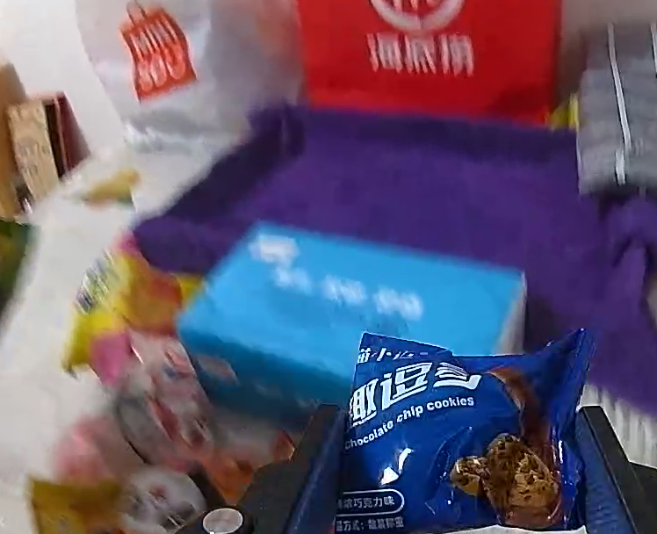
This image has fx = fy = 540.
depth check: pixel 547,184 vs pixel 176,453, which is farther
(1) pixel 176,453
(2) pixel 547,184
2
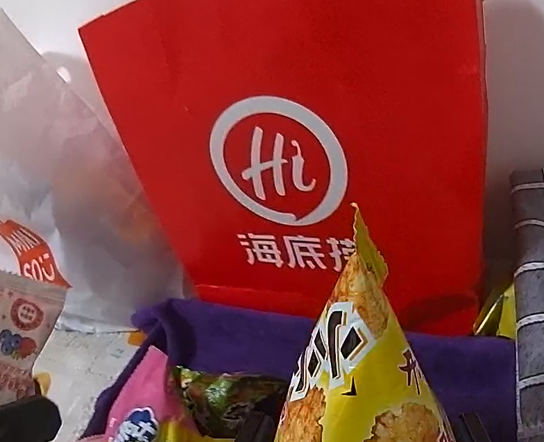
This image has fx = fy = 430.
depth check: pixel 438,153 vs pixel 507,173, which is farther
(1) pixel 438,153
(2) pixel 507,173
2
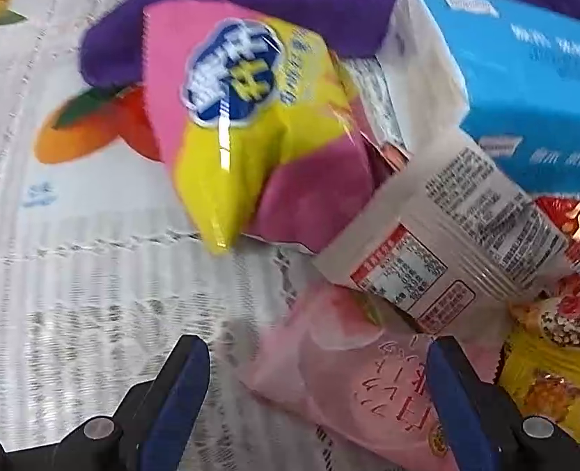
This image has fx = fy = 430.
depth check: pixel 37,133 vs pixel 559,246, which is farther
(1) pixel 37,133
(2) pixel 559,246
1
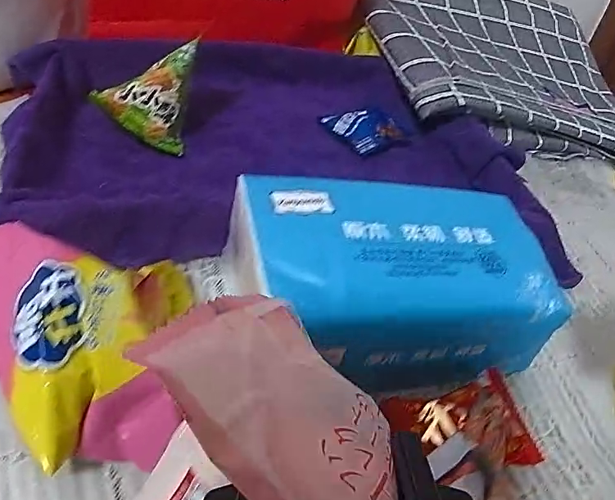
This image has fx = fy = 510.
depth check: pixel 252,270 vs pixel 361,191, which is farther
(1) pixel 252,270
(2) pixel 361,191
2
